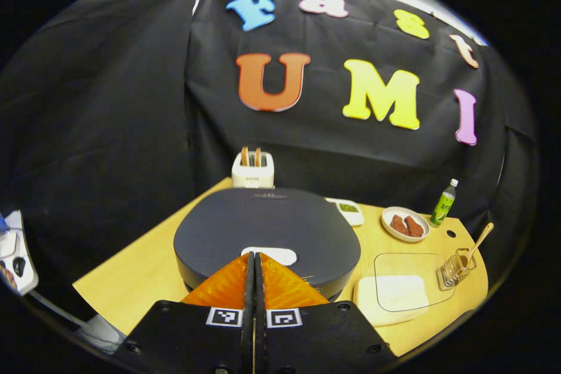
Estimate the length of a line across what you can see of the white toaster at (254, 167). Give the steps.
Actual size ≈ 11.5 cm
Edges: (232, 167), (273, 167)
Size in the image = 273 - 232 = 41 px
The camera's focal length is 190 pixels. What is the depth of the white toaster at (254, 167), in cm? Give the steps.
Distance from the camera = focal length * actual size / size in the image = 190 * 11.5 / 41 = 53.3 cm
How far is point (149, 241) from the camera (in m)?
0.405
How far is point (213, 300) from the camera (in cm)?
7.4
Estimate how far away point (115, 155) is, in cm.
61.0
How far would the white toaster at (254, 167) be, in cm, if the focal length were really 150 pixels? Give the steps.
Distance from the camera = focal length * actual size / size in the image = 150 * 11.5 / 41 = 42.1 cm
